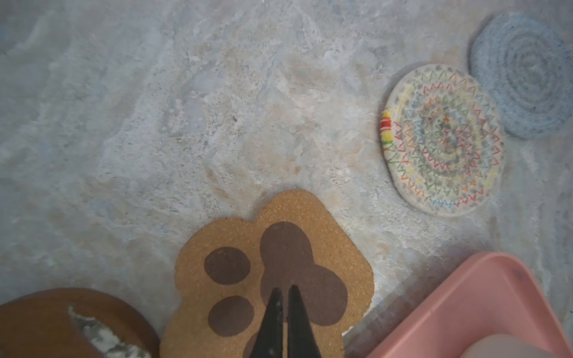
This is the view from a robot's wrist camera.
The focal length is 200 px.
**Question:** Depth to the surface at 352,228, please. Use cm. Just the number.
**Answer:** 13.0

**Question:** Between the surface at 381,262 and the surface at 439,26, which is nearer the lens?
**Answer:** surface at 381,262

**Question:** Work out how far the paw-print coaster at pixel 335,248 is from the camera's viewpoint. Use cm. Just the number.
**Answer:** 12.1

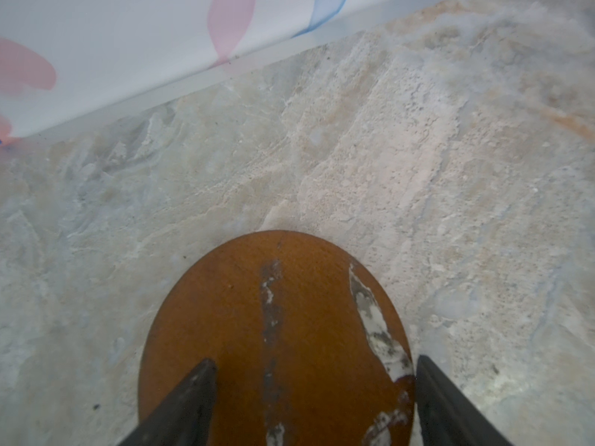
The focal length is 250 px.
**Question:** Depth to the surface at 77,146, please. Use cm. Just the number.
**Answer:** 15.2

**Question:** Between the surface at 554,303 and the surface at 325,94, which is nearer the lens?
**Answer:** surface at 554,303

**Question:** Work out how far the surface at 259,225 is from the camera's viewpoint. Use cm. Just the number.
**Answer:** 12.5

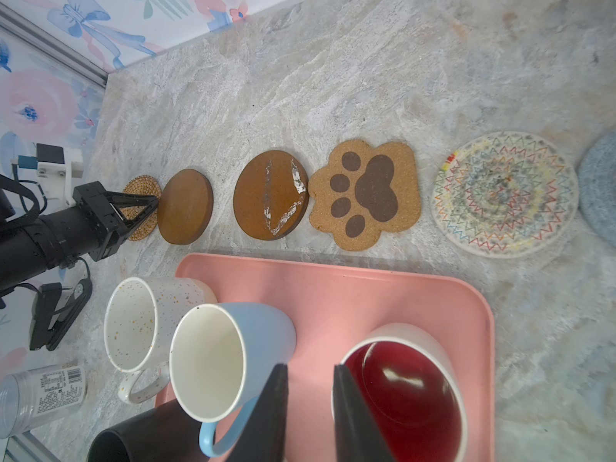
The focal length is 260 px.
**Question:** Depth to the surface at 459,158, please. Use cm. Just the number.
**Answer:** 24.8

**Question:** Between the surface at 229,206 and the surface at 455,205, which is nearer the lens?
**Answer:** surface at 455,205

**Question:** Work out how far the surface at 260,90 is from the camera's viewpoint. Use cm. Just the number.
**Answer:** 39.1

